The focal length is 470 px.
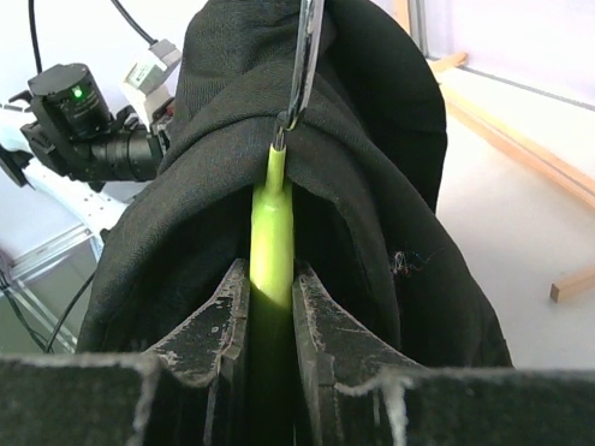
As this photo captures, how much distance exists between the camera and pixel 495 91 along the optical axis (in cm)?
92.4

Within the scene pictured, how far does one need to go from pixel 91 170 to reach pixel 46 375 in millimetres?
480

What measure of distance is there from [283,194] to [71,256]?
0.87 metres

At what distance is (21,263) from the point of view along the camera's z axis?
87.5 cm

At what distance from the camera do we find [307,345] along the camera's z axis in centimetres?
8.4

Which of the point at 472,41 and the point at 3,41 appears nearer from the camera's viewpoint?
the point at 3,41

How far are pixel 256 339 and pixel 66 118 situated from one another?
39.5 centimetres

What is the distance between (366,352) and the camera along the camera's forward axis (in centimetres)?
7.9

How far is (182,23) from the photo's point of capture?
0.84m

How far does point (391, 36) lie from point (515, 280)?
0.48 m

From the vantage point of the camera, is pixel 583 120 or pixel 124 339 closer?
pixel 124 339

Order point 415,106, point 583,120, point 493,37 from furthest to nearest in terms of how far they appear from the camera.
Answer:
point 493,37, point 583,120, point 415,106

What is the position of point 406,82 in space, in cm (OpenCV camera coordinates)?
(4.8, -6.2, 20.9)

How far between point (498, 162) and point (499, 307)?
11.29 inches

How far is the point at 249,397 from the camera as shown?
0.338ft

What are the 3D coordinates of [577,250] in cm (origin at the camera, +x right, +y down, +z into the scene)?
(35.5, 3.5, 60.7)

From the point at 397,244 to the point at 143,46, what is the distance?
31.32 inches

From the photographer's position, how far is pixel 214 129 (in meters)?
0.14

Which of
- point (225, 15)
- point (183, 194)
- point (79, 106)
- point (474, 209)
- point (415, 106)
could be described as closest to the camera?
point (183, 194)

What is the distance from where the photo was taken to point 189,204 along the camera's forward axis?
0.13 metres

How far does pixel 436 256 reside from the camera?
170mm

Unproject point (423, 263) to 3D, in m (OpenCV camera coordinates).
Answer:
(0.045, 0.015, 0.169)

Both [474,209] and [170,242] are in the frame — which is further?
[474,209]
